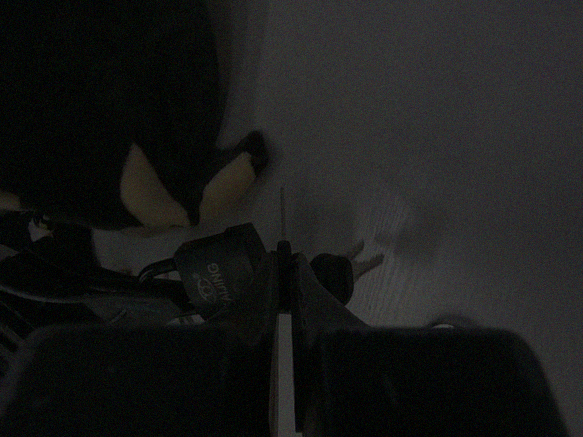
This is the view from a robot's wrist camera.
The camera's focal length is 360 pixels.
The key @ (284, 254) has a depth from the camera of fourteen centimetres.
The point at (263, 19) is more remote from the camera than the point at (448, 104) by seven centimetres.
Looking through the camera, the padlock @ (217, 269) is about twenty centimetres away.
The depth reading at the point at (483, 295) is eighteen centimetres.
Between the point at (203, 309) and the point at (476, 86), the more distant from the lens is the point at (203, 309).
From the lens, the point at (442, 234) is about nineteen centimetres away.
